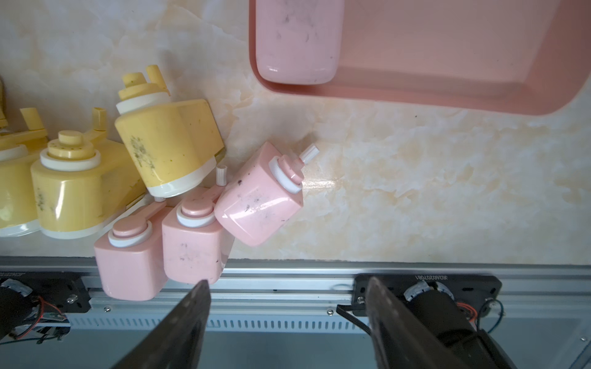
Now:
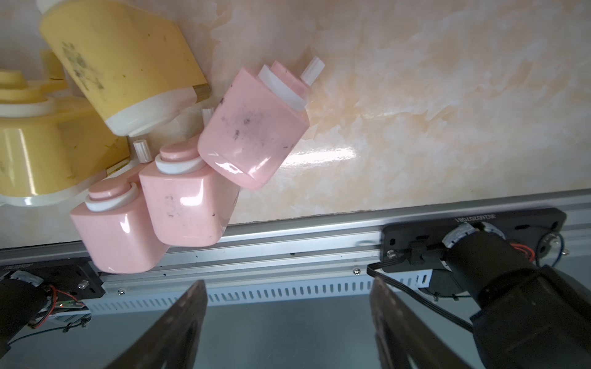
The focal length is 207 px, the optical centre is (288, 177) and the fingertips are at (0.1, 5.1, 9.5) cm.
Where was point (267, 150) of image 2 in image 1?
[269, 221]
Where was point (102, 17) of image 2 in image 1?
[164, 122]
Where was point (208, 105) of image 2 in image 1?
[222, 164]
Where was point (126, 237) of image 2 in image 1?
[139, 271]
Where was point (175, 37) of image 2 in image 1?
[206, 117]
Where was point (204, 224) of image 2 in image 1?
[208, 268]
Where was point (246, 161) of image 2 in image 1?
[251, 227]
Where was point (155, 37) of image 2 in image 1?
[194, 123]
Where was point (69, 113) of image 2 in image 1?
[109, 163]
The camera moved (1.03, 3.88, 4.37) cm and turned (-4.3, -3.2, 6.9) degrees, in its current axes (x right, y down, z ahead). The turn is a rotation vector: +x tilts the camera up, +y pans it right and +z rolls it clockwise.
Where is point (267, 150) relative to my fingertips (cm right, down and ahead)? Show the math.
In image 1: (269, 221)
Lens distortion: small, but non-square pixels can throw off triangulation
Depth ≈ 13.4 cm
Right of the camera ≈ -1.4 cm
Down from the camera ≈ -1.6 cm
Offset = (right, down, depth) - fingertips = (-1.4, -1.6, 13.4) - (0.1, 5.1, 9.5) = (-1.5, -6.7, 3.9) cm
Between the fingers? no
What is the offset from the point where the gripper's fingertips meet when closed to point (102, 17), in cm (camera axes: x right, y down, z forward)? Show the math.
In image 1: (164, 122)
Lens distortion: small
With the camera's turn undone = (164, 122) rotated by (4.3, 3.2, -6.9) degrees = (170, 122)
Shift in y = 122 - 17 = 105 px
Pixels from centre = 122 - 177 = -55 px
Depth = (focal length * move down - pixels from centre * move ahead) / shift = (207 * 3.88 - (-55) * 4.37) / 105 = (803.16 - (-240.35)) / 105 = 1043.51 / 105 = 9.9 cm
Right of the camera ≈ -9.0 cm
Down from the camera ≈ -7.2 cm
Offset = (right, down, depth) - fingertips = (-9.0, -7.2, 9.9) - (0.1, 5.1, 9.5) = (-9.1, -12.3, 0.4) cm
Between the fingers? no
